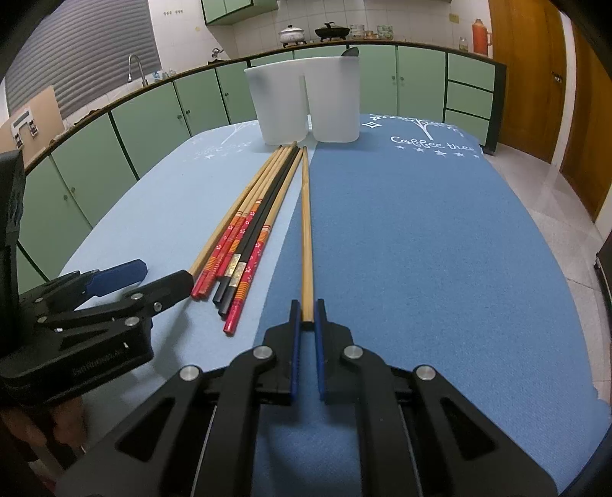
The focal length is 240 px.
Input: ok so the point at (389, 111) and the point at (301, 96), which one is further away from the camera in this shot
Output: point at (389, 111)
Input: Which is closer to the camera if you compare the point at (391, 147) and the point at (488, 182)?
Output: point at (488, 182)
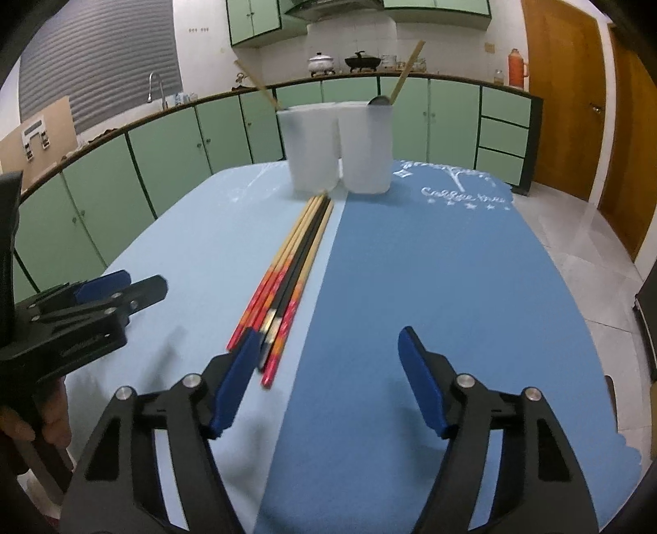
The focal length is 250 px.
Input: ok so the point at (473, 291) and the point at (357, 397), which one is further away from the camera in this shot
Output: point at (473, 291)
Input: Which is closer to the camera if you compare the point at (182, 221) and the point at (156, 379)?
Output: point at (156, 379)
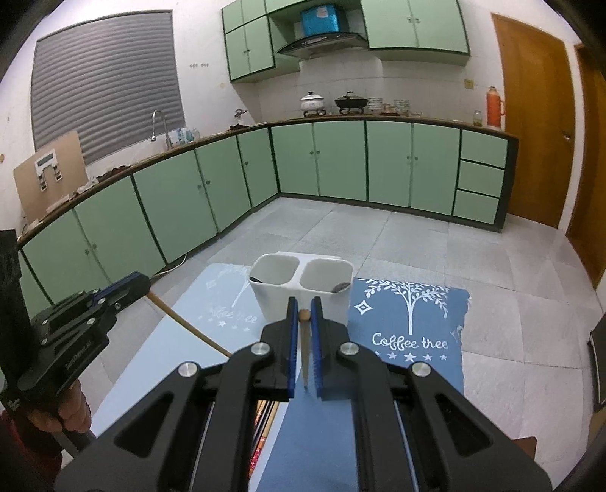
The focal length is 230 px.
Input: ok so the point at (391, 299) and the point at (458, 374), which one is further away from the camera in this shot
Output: point at (391, 299)
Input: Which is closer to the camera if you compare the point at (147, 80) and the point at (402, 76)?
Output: point at (147, 80)
